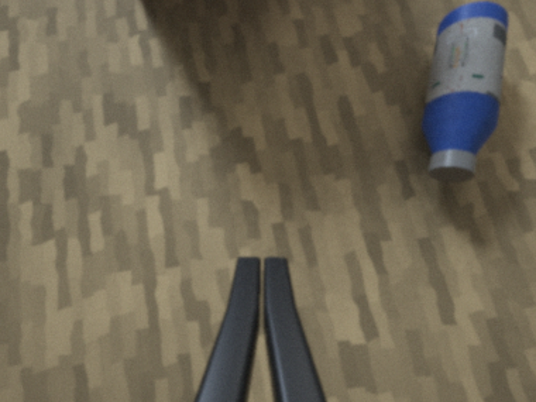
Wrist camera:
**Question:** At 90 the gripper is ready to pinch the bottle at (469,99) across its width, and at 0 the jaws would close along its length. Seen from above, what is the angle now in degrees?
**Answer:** 76°

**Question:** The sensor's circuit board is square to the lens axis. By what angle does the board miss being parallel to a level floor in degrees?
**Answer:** 15°

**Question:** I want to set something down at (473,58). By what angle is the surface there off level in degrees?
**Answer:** 15°

